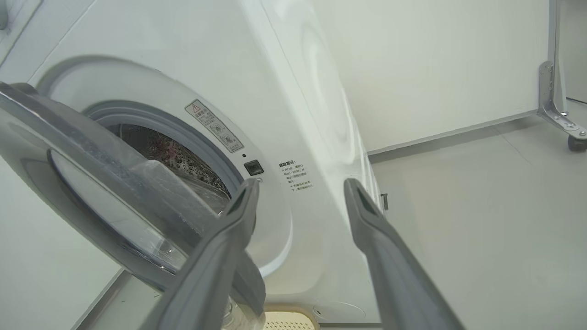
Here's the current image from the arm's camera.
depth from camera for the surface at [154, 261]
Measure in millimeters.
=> 446
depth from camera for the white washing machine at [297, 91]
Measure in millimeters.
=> 244
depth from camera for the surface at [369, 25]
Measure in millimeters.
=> 619
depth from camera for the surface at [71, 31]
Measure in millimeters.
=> 214
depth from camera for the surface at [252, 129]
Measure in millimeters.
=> 253
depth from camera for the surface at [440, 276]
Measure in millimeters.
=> 504
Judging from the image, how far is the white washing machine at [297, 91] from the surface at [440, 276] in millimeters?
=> 523
